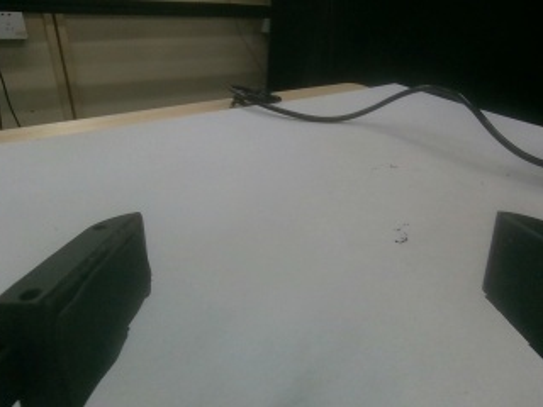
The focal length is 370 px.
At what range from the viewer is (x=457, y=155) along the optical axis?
16.42 inches

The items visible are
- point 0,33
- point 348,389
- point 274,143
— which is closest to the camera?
point 348,389

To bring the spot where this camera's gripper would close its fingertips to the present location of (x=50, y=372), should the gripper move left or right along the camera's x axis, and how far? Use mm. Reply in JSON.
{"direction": "left", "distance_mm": 48}

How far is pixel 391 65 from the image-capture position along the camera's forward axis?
3.301ft

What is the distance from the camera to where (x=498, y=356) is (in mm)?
188

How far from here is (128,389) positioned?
0.16m

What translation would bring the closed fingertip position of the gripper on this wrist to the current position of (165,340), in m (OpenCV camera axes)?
(-0.065, 0.060, 0.069)

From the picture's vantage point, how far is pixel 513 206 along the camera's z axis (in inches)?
12.88

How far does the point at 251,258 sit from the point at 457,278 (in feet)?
0.44

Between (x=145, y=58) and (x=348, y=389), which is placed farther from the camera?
(x=145, y=58)

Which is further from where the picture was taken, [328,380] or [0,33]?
[0,33]

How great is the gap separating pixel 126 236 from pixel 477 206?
12.69 inches

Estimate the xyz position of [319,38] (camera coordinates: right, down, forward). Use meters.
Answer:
(0.159, -0.541, 1.197)

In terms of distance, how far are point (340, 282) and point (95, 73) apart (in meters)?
1.45

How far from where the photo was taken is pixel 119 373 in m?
0.17

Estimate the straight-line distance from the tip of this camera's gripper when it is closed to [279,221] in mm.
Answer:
165

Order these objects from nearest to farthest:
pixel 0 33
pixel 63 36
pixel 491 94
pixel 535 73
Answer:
pixel 535 73
pixel 491 94
pixel 0 33
pixel 63 36

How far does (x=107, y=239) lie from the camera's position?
78mm

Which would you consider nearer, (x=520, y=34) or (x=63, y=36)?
(x=520, y=34)

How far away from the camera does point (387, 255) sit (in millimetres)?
254

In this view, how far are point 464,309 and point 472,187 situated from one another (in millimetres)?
177

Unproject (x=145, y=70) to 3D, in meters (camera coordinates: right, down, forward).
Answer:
(-0.505, -0.533, 1.481)

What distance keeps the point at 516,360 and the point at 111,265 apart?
207 mm

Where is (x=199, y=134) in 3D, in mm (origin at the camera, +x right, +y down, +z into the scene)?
(-78, -75, 405)

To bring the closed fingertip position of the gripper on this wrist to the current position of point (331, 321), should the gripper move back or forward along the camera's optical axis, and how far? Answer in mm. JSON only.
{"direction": "forward", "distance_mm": 87}

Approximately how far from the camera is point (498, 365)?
0.18m

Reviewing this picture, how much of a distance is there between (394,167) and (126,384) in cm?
31.1
